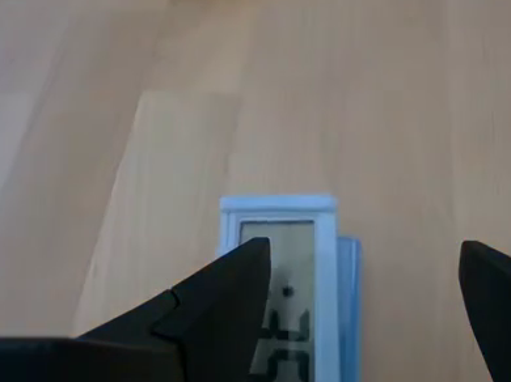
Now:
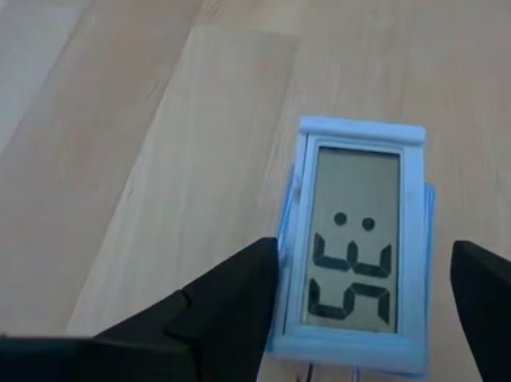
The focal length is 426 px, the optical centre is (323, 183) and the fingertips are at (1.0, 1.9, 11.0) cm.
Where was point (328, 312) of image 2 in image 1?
[255, 379]
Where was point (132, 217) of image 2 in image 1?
[99, 291]
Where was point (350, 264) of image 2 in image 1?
[273, 332]
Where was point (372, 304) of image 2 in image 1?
[293, 367]
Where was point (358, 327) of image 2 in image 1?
out of view
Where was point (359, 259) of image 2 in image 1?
[280, 326]
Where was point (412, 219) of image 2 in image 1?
[325, 283]
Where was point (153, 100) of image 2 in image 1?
[110, 171]
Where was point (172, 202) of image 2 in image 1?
[134, 272]
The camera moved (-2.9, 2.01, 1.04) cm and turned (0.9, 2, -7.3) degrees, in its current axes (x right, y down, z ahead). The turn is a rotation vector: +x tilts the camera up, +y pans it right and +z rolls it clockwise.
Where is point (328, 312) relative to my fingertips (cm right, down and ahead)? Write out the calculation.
In image 1: (255, 379)
Lens distortion: small
With the camera's turn undone = (255, 379) rotated by (-0.9, -2, 7.3) degrees = (214, 377)
Disparity in x = 214 - 328 = -114 px
Pixels from centre = 214 - 323 = -109 px
Depth = (focal length × move right - pixels from centre × move ahead) / disparity = (426 × (-2.9) - (-109) × 1.04) / (-114) = (-1235.4 - (-113.36)) / (-114) = -1122.04 / (-114) = 9.8 cm
Right of the camera = (x - centre x) × depth / focal length = (328 - 323) × 9.8 / 426 = 0.1 cm
Down from the camera = (y - centre y) × depth / focal length = (312 - 183) × 9.8 / 426 = 3.0 cm
Offset = (right, down, depth) - fingertips = (0.1, 3.0, 9.8) - (1.0, 1.9, 11.0) = (-0.9, 1.1, -1.2) cm
Between the fingers? yes
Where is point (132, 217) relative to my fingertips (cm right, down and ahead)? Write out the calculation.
In image 1: (99, 291)
Lens distortion: small
With the camera's turn undone = (99, 291) rotated by (-0.9, -2, 7.3) degrees = (66, 269)
Disparity in x = 66 - 132 = -66 px
Pixels from centre = 66 - 323 = -257 px
Depth = (focal length × move right - pixels from centre × move ahead) / disparity = (426 × (-2.9) - (-257) × 1.04) / (-66) = (-1235.4 - (-267.28)) / (-66) = -968.12 / (-66) = 14.7 cm
Right of the camera = (x - centre x) × depth / focal length = (132 - 323) × 14.7 / 426 = -6.6 cm
Down from the camera = (y - centre y) × depth / focal length = (217 - 183) × 14.7 / 426 = 1.2 cm
Offset = (right, down, depth) - fingertips = (-6.6, 1.2, 14.7) - (1.0, 1.9, 11.0) = (-7.6, -0.7, 3.7) cm
Between the fingers? no
